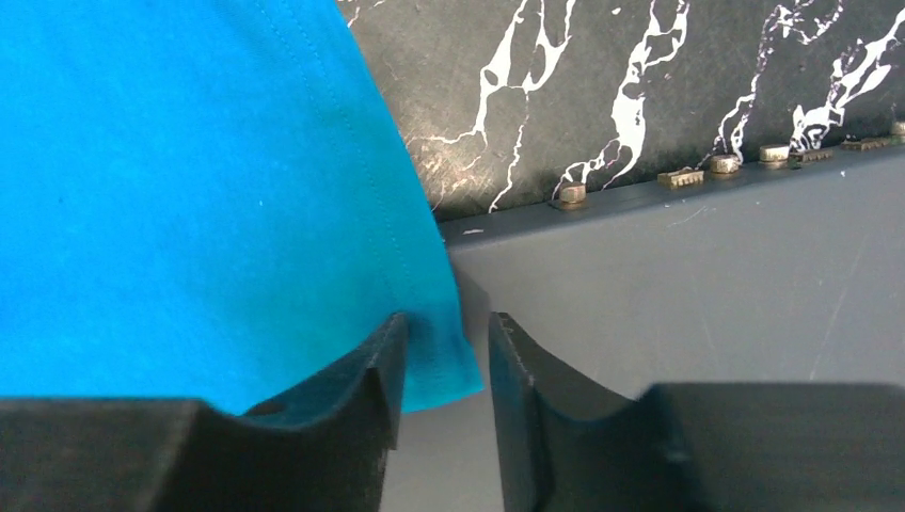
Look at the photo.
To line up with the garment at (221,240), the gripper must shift left.
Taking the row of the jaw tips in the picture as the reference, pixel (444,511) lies below it.
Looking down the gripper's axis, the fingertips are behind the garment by 2 cm.
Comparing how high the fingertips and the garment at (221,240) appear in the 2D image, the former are lower.
